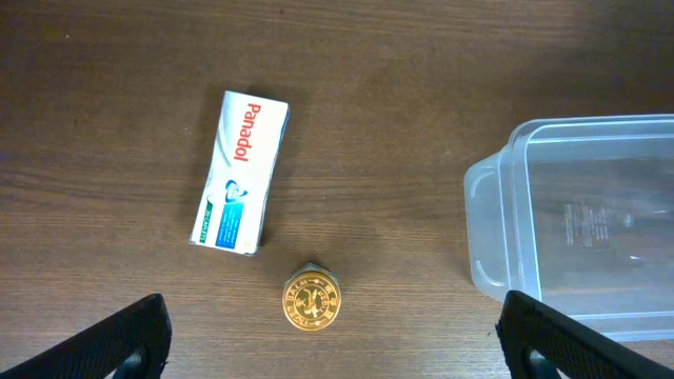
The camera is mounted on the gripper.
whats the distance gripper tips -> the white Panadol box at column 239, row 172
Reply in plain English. Right now, the white Panadol box is 18.5 centimeters from the gripper tips.
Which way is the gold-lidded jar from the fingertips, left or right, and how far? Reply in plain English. Seen from the wrist camera, the gold-lidded jar is offset from the fingertips by 1.7 centimeters to the left.
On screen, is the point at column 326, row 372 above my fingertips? No.
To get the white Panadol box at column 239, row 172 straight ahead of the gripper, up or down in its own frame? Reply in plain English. To aim directly at the white Panadol box at column 239, row 172, the end effector must shift, in its own frame, down.
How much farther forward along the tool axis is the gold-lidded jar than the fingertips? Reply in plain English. Measured along the approach axis, the fingertips are short of the gold-lidded jar by 10.3 centimeters.
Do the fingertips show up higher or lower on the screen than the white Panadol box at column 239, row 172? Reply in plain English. The fingertips are lower in the picture.
